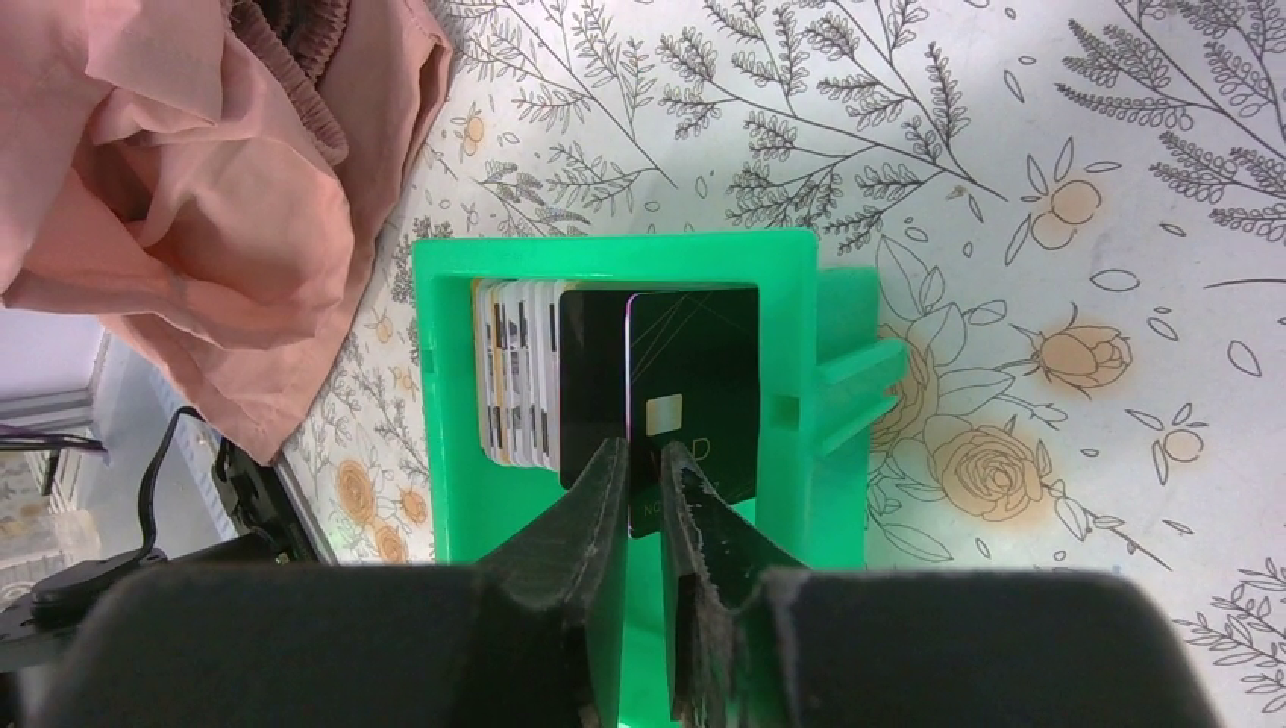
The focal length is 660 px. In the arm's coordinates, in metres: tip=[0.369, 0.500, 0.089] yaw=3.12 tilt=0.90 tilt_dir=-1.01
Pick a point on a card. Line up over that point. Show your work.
Card: pixel (693, 326)
Going straight down, the gripper lands at: (645, 452)
Gap right in the image ≈ 0.008 m
Gap up in the image ≈ 0.028 m
Image right, in the arm's axes = (cos(yaw), sin(yaw)) = (cos(3.12), sin(3.12)) = (-1.000, 0.022)
Image up, in the arm's axes = (-sin(yaw), cos(yaw)) = (-0.022, -1.000)
Move = gap right × image right + gap up × image up = 0.008 × (-1.000, 0.022) + 0.028 × (-0.022, -1.000) = (-0.009, -0.028) m
Goal = tip + move = (0.369, 0.500) + (-0.009, -0.028) = (0.360, 0.472) m
Length of the move = √((-0.009)² + (-0.028)²) = 0.029 m
Lined up already (within 0.02 m)? 0.029 ≥ 0.02, so no
